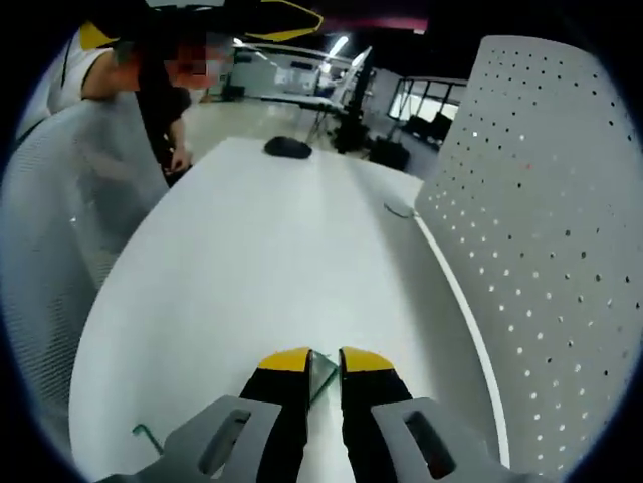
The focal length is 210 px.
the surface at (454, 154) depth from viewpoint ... 251 mm
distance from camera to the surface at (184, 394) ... 89 mm
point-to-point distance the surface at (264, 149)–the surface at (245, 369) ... 416 mm
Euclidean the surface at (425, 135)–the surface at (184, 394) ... 2887 mm
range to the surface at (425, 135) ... 2157 mm
